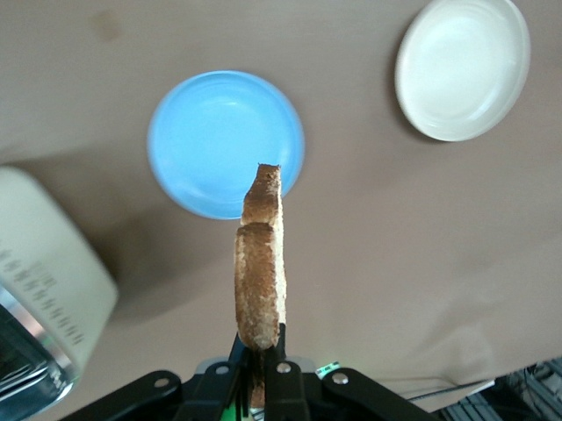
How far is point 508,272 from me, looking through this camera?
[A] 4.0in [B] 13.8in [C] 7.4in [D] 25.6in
D
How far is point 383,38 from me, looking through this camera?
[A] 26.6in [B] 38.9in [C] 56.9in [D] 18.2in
D
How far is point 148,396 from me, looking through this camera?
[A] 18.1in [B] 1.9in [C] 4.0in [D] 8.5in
C
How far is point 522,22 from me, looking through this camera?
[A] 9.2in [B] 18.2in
B
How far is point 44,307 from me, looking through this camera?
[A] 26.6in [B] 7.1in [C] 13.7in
C
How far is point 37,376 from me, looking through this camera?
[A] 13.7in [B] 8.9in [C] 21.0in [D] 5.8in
A
